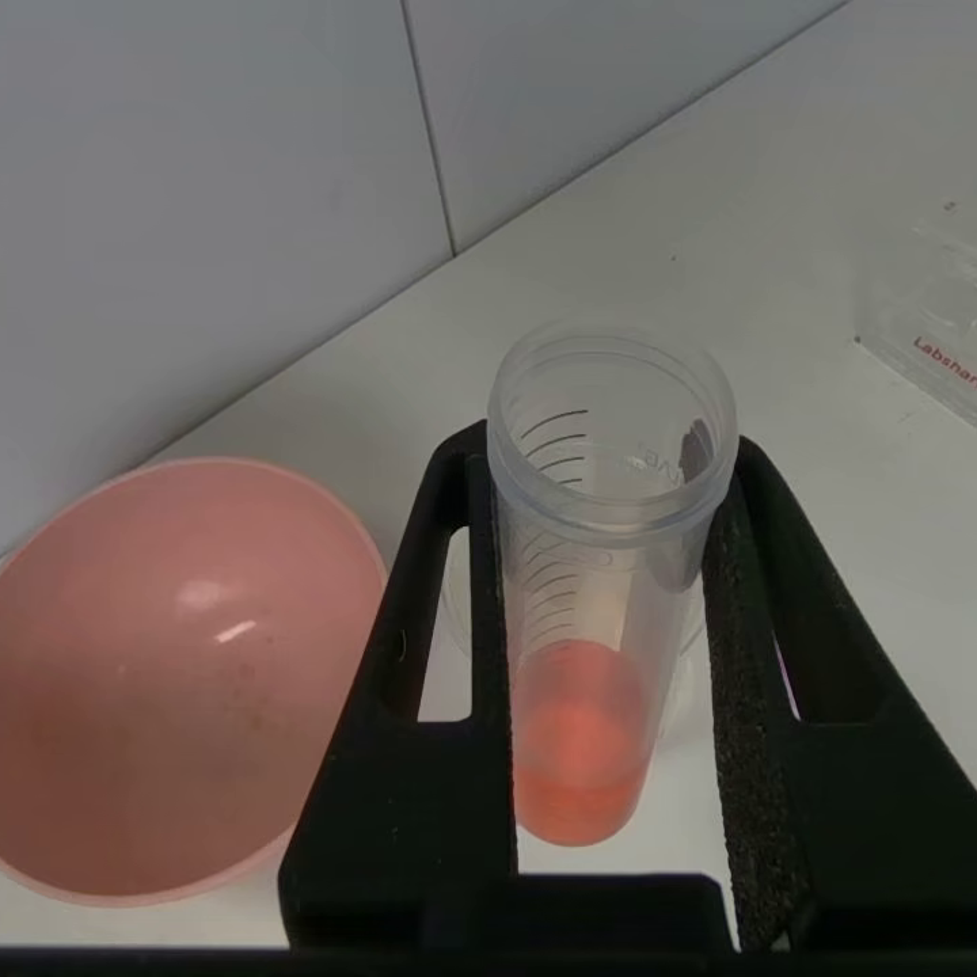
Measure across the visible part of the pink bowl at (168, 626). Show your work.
Physical size ≈ 14.8 cm
Edges: (62, 897), (233, 458)
Size in pixels = √((233 - 62)² + (897 - 458)²) = 471 px
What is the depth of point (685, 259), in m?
0.45
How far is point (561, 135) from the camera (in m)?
0.46
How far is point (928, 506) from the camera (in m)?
0.37
